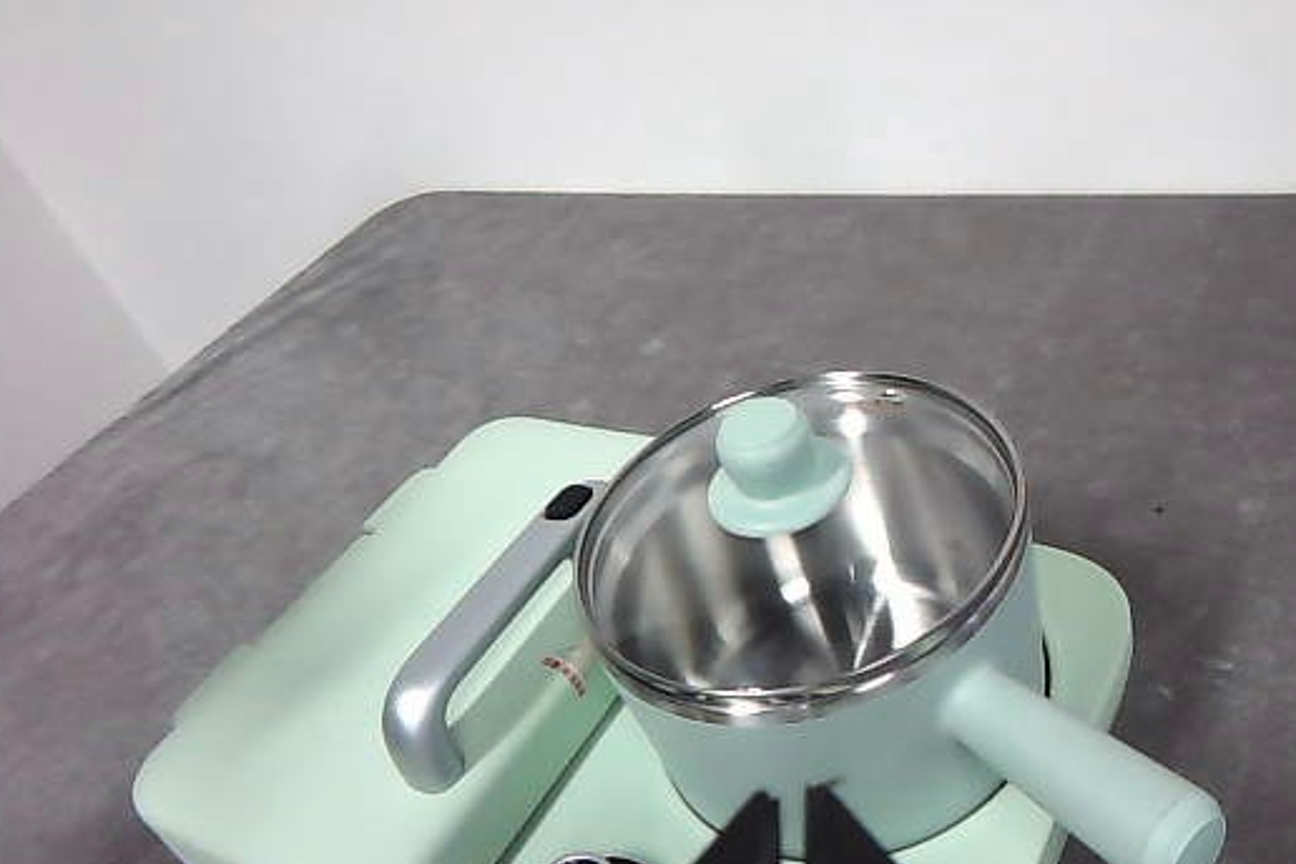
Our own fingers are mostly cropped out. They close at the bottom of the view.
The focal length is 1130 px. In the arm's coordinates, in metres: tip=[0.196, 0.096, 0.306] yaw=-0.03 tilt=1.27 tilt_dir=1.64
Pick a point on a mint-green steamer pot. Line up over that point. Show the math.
Mint-green steamer pot: pixel (830, 724)
Spot straight below the gripper: below the image
Gap right in the image ≈ -0.031 m
Gap up in the image ≈ 0.153 m
Image right, in the arm's axes = (cos(yaw), sin(yaw)) = (cos(-0.03), sin(-0.03)) = (1.000, -0.030)
Image up, in the arm's axes = (-sin(yaw), cos(yaw)) = (0.030, 1.000)
Move = gap right × image right + gap up × image up = -0.031 × (1.000, -0.030) + 0.153 × (0.030, 1.000) = (-0.026, 0.154) m
New position = tip + move = (0.196, 0.096) + (-0.026, 0.154) = (0.170, 0.250) m
Length of the move = √((-0.026)² + 0.154²) = 0.156 m
Lined up before moving (within 0.02 m)? 0.156 ≥ 0.02, so no
